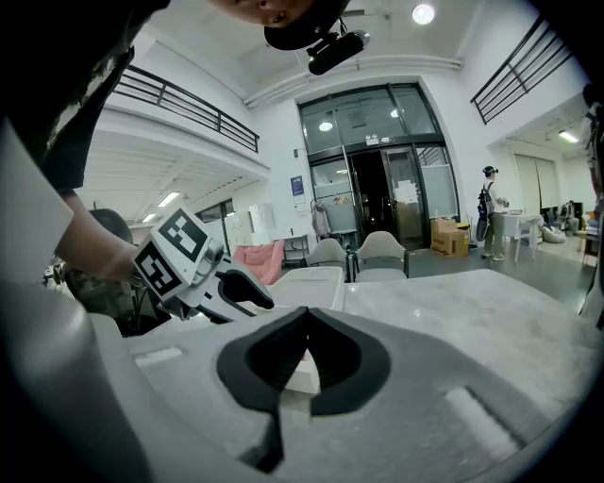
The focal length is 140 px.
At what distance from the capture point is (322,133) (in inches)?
129.39

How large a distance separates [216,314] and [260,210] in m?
3.451

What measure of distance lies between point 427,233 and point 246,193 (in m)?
4.883

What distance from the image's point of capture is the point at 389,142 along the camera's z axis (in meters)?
2.752

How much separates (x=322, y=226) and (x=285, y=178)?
5.066 feet

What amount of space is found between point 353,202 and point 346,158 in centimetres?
108.6

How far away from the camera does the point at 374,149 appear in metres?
2.908

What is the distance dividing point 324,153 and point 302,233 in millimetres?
2116

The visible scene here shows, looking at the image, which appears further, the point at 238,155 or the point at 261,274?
the point at 238,155

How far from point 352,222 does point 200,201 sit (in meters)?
5.329

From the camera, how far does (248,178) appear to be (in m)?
3.679

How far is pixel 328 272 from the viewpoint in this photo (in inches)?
18.56

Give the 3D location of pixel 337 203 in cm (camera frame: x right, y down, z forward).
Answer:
(77.1, -83.0, 333.3)

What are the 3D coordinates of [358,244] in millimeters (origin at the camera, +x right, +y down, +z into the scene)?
(1318, 178, 3432)

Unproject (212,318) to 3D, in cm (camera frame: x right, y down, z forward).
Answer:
(-12.1, 10.6, 15.3)

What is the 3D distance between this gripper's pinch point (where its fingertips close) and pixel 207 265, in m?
0.144

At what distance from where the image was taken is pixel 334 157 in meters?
3.262

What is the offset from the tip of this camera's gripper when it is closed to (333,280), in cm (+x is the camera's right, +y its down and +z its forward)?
(9.1, 7.5, 30.3)

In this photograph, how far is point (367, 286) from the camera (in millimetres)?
492

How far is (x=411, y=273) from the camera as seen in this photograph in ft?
6.831

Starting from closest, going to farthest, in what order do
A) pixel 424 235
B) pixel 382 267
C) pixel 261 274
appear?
pixel 261 274 < pixel 382 267 < pixel 424 235

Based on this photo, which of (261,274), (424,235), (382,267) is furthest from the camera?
(424,235)

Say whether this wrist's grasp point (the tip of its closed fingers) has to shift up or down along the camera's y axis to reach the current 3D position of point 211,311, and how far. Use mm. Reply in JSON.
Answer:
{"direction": "down", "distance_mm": 41}

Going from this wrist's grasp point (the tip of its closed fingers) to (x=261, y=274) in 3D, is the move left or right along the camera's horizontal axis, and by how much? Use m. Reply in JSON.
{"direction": "left", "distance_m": 0.446}

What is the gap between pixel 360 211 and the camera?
3291mm

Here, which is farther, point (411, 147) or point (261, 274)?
point (411, 147)
